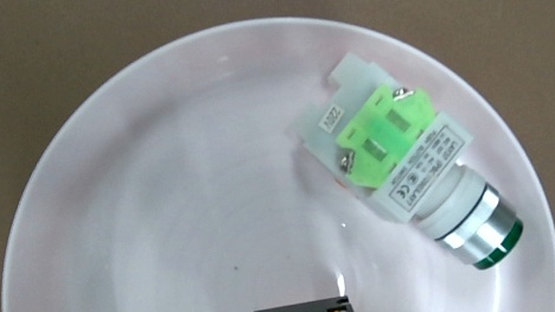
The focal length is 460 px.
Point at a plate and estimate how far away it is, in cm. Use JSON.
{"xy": [178, 212], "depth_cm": 16.2}
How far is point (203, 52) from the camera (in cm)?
15.0
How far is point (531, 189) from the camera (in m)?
0.16
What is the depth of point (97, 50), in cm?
15.9
